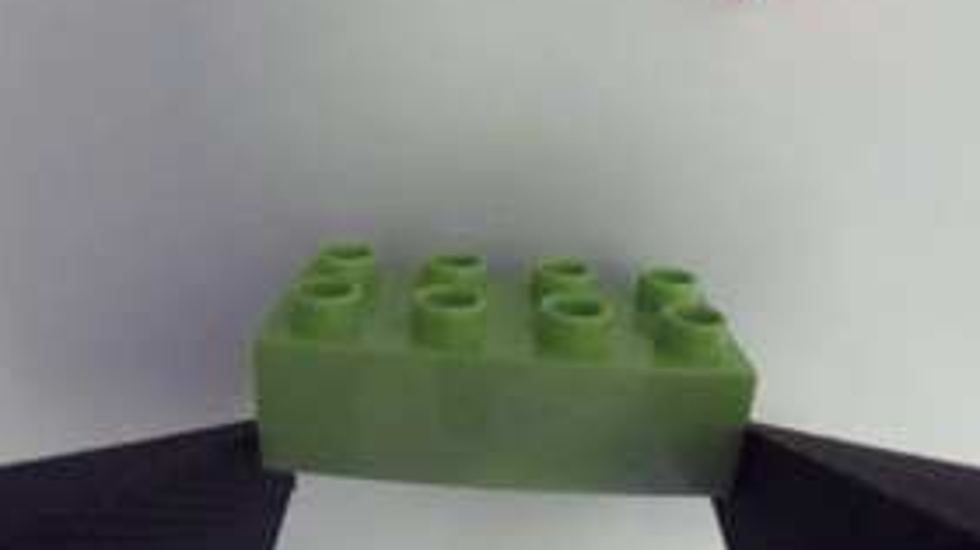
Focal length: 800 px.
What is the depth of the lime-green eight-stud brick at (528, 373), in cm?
10.9
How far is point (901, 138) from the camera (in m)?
0.139
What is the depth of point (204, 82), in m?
0.143
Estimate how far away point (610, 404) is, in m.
0.103
